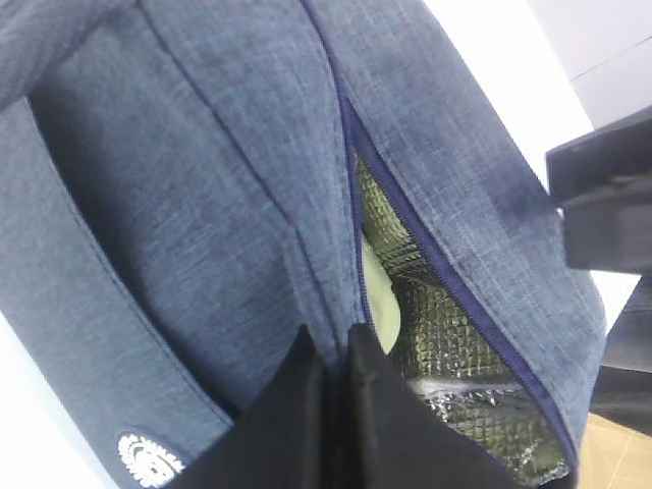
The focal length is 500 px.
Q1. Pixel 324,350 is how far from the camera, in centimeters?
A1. Approximately 10.0 centimeters.

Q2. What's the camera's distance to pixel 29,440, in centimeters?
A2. 21.4 centimeters, roughly.

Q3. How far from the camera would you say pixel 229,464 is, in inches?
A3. Approximately 2.6 inches.

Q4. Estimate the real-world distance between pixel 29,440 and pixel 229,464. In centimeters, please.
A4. 19.6 centimeters

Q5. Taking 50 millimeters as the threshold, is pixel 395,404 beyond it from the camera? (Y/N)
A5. Y

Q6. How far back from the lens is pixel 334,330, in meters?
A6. It's roughly 0.099 meters from the lens.

